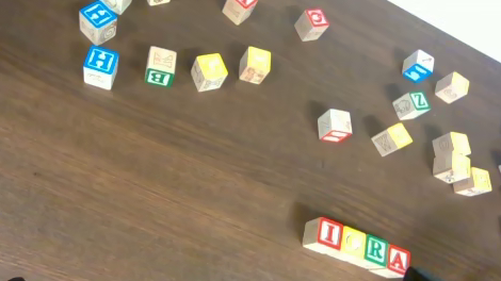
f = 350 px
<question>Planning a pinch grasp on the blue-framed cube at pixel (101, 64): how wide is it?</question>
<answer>3 centimetres</answer>
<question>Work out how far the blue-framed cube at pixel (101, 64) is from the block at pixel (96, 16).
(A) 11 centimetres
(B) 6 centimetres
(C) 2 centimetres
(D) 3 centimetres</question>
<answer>B</answer>
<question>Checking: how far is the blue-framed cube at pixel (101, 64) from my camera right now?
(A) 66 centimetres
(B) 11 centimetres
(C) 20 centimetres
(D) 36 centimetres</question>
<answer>D</answer>
